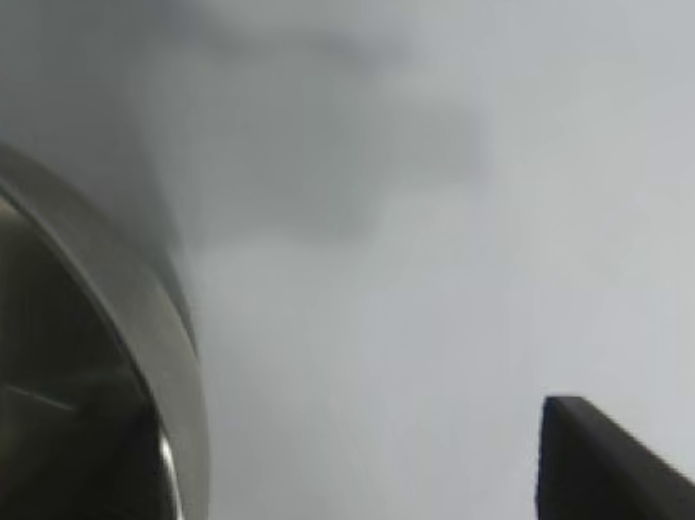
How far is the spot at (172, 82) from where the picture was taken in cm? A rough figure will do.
25 centimetres

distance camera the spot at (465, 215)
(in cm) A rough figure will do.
25 centimetres

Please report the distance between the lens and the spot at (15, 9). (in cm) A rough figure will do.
25 centimetres

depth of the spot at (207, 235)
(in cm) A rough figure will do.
26 centimetres

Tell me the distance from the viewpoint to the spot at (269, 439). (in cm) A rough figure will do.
27 centimetres

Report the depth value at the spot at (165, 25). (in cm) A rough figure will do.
25 centimetres

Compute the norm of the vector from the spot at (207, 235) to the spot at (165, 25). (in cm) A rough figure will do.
6 centimetres

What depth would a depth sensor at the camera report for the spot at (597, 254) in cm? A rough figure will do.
24 centimetres

